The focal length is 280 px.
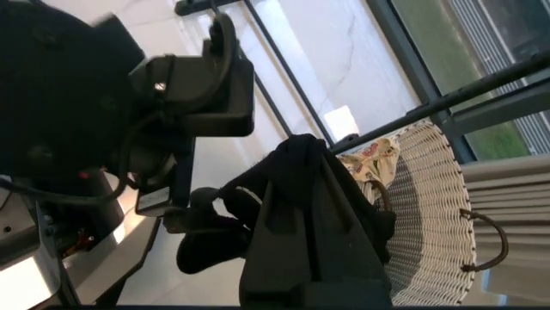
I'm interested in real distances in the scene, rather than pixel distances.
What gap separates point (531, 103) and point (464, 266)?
0.76m

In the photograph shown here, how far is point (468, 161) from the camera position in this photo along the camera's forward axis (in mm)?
1425

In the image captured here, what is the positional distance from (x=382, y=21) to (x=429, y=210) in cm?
106.8

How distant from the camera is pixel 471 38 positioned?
121.5cm

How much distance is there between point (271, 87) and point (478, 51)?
0.94m

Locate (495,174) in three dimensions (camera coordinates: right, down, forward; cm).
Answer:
(90.3, 7.6, 112.1)

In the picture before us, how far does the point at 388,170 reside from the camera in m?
0.59

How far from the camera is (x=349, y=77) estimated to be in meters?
1.34

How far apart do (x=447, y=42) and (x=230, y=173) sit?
1179mm

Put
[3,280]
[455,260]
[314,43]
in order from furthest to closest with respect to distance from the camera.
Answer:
1. [314,43]
2. [455,260]
3. [3,280]

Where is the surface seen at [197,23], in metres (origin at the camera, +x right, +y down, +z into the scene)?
(-0.300, -0.510, 1.061)

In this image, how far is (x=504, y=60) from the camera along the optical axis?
45.90 inches

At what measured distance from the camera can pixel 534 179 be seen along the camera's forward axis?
3.350 ft

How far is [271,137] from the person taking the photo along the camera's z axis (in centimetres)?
109.4

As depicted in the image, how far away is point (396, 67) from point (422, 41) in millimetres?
174

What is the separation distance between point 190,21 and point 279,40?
0.38 metres

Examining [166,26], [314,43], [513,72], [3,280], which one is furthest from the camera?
[314,43]

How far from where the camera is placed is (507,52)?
1.15 meters

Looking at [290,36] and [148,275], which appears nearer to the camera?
[148,275]

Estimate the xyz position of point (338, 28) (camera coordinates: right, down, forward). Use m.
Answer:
(0.316, -0.633, 1.376)

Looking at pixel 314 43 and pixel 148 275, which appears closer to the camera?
pixel 148 275

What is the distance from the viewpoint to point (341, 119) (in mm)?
1262

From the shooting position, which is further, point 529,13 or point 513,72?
point 529,13
